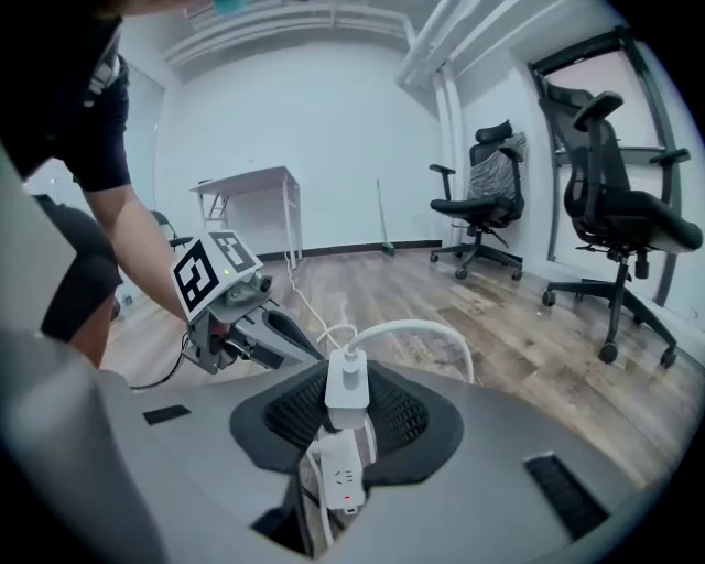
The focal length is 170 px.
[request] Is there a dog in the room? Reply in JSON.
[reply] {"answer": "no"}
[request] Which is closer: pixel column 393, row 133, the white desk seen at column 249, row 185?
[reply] The white desk seen at column 249, row 185 is in front.
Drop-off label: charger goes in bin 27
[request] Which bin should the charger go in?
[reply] The charger should go in bin 27.
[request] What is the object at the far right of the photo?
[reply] It is a black office chair on wheels.
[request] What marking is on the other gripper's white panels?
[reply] Black-and-white square fiducial markers
